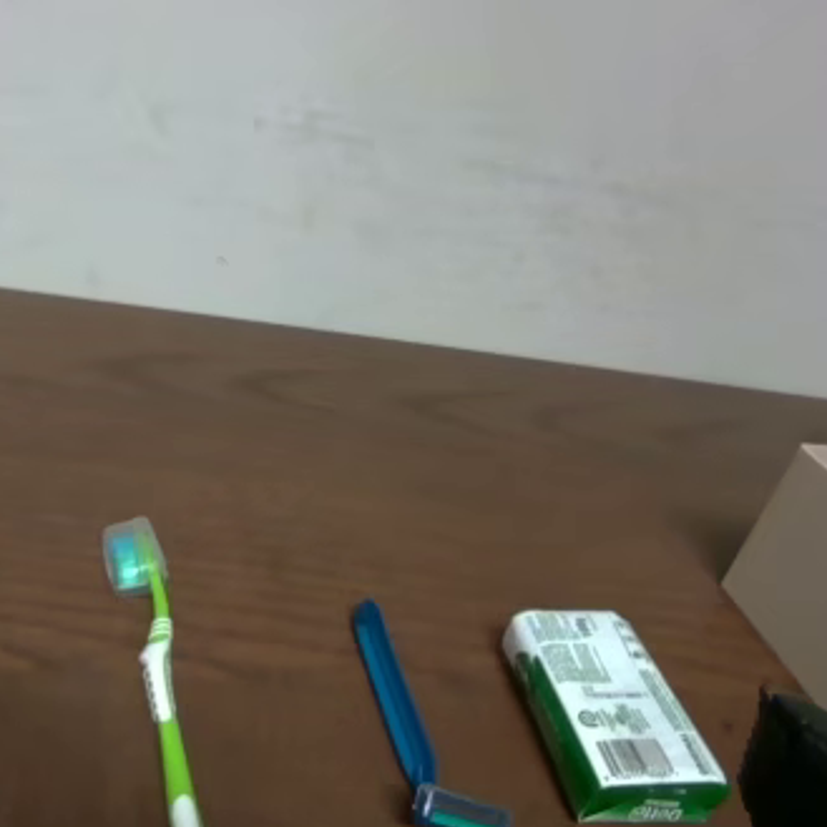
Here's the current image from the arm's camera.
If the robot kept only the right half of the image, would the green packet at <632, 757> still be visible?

Yes

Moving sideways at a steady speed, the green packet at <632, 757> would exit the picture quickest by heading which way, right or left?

Right

